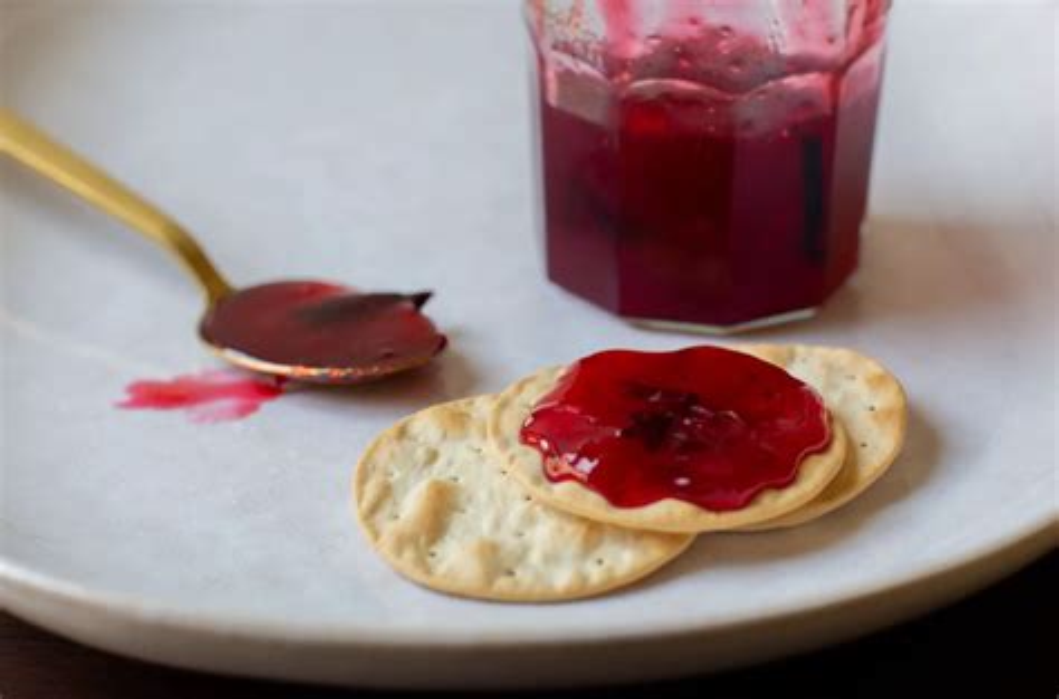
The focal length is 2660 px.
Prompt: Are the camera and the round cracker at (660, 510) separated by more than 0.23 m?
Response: Yes

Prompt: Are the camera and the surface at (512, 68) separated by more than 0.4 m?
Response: Yes

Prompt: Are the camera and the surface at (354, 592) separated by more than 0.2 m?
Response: Yes

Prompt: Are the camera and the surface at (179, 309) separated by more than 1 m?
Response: No

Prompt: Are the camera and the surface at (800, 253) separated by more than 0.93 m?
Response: No

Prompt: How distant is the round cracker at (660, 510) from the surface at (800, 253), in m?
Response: ~0.099 m

